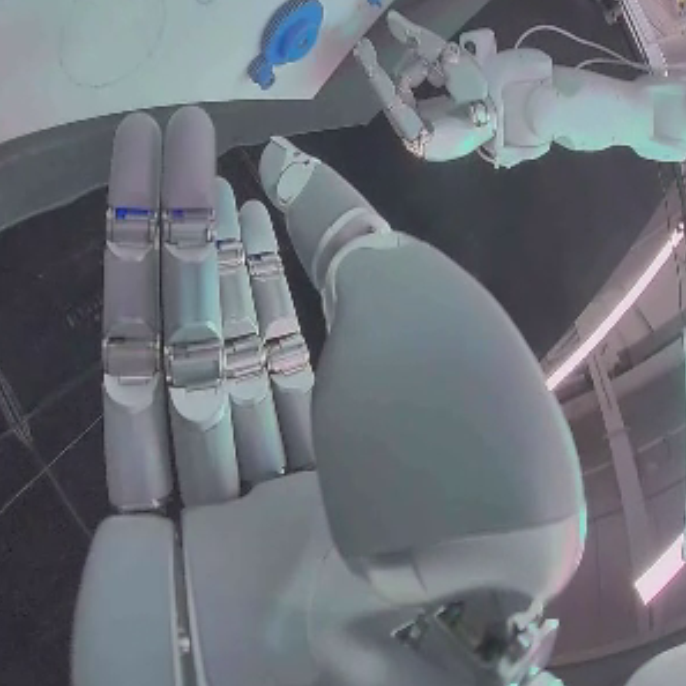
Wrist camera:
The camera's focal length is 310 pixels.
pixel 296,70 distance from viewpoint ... 11 inches.
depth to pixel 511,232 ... 33 inches.
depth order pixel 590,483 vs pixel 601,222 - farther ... Pixel 590,483.
